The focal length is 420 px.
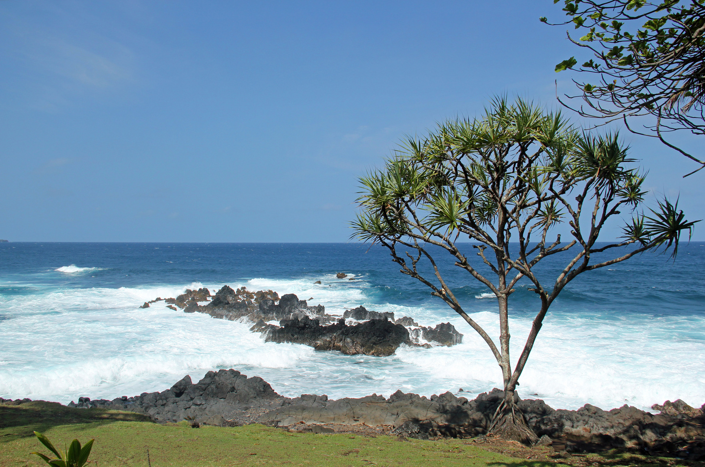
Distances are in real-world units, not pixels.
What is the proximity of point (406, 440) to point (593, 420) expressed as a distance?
4.38 meters

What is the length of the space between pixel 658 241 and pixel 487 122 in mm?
3031

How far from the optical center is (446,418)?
9.34 metres

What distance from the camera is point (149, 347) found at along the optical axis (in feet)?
55.9

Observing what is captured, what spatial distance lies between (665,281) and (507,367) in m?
42.5

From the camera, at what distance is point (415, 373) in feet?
48.9

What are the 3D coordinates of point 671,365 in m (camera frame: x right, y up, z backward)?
(10.97, -4.54, -14.34)

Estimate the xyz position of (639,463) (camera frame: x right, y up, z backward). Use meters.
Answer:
(4.28, -3.43, -6.23)

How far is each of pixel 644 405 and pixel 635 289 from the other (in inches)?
1092

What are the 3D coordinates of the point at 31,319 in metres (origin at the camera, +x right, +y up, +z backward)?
(-16.76, -4.51, -21.83)

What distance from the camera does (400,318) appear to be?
2286cm

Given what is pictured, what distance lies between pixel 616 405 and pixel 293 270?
165 feet

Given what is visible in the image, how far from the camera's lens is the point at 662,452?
7.42 m

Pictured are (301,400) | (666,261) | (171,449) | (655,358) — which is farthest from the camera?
(666,261)

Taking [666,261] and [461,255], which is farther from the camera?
[666,261]

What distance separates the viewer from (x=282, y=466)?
574 centimetres

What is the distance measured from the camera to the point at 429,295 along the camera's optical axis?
3431 centimetres

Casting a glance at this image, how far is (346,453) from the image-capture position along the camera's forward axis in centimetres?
659

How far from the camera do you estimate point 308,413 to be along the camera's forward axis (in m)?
9.80

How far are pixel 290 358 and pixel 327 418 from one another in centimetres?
754

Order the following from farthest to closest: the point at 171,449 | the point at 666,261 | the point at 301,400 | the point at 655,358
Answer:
the point at 666,261 → the point at 655,358 → the point at 301,400 → the point at 171,449

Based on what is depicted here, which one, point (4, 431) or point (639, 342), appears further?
point (639, 342)

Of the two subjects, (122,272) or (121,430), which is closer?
(121,430)
